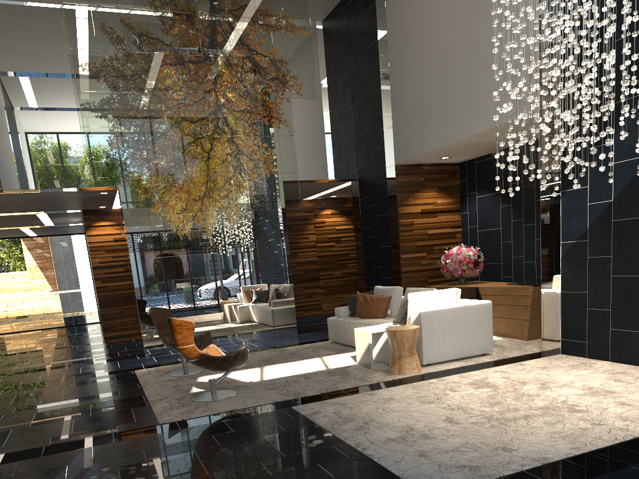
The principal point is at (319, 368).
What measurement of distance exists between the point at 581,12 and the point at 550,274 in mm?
2822

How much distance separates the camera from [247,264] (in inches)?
381

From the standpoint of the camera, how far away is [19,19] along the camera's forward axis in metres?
7.86

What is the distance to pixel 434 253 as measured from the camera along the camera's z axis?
957cm

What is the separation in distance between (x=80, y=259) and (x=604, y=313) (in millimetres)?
15538

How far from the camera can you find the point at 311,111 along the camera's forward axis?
9.73m

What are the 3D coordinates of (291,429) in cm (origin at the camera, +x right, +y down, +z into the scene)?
(-24, 51, 448)

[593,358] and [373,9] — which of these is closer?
[593,358]

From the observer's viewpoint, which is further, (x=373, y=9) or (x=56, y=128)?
(x=373, y=9)

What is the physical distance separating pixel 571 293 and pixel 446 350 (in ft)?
5.00

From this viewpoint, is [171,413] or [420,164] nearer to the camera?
[171,413]

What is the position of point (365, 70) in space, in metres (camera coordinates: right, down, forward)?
(0.80, -5.22, 9.42)

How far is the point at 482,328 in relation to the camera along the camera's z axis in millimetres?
6561

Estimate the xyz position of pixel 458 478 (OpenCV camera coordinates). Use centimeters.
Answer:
(83, 65, 322)

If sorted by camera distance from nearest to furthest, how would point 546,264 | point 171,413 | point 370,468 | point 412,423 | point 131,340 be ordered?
point 370,468 → point 412,423 → point 171,413 → point 546,264 → point 131,340

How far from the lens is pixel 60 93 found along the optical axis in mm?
8189

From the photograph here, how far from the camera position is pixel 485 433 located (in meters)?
3.93

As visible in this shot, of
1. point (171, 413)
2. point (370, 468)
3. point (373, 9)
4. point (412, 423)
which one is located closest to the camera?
point (370, 468)

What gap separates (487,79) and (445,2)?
56.3 inches

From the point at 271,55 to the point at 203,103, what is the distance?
1368mm

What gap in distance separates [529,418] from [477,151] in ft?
19.2

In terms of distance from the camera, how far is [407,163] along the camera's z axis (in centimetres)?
904

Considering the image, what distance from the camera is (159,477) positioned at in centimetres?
369
